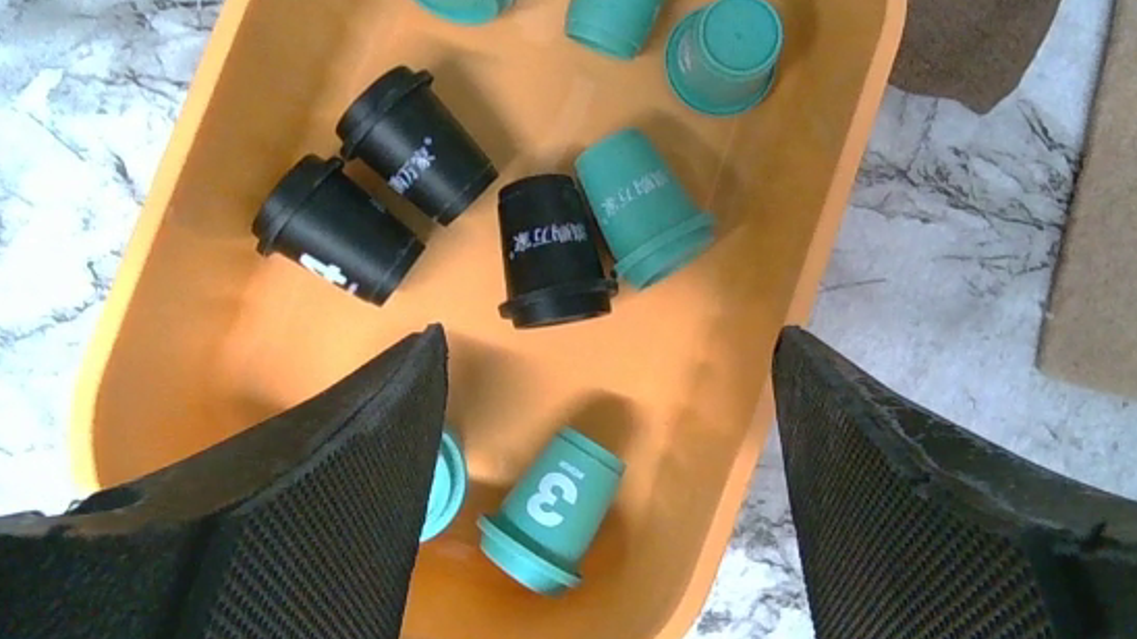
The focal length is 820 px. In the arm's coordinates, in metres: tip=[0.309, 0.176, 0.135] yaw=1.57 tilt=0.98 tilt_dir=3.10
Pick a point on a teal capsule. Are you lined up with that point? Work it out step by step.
Teal capsule: at (552, 509)
Going straight down, the gripper lands at: (584, 348)
Error right in the picture ≈ -0.009 m
Error up in the picture ≈ -0.046 m
Picture right, in the arm's axes = (cos(yaw), sin(yaw)) = (cos(1.57), sin(1.57)) = (0.001, 1.000)
Picture up, in the arm's axes = (-sin(yaw), cos(yaw)) = (-1.000, 0.001)
Move = error right * picture right + error up * picture up = -0.009 * (0.001, 1.000) + (-0.046) * (-1.000, 0.001) = (0.046, -0.009) m
Goal = tip + move = (0.309, 0.176) + (0.046, -0.009) = (0.355, 0.167) m
Length of the move = sqrt(0.046^2 + (-0.009)^2) = 0.047 m
Lined up (within 0.02 m)? 0.047 >= 0.02, so no
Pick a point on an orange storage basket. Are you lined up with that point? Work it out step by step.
Orange storage basket: at (826, 127)
Going straight down, the gripper lands at: (584, 348)
Error right in the picture ≈ 0.067 m
Error up in the picture ≈ 0.062 m
Picture right, in the arm's axes = (cos(yaw), sin(yaw)) = (cos(1.57), sin(1.57)) = (0.001, 1.000)
Picture up, in the arm's axes = (-sin(yaw), cos(yaw)) = (-1.000, 0.001)
Move = error right * picture right + error up * picture up = 0.067 * (0.001, 1.000) + 0.062 * (-1.000, 0.001) = (-0.062, 0.067) m
Goal = tip + move = (0.309, 0.176) + (-0.062, 0.067) = (0.247, 0.243) m
Length of the move = sqrt((-0.062)^2 + 0.067^2) = 0.091 m
Lined up (within 0.02 m)? 0.091 >= 0.02, so no
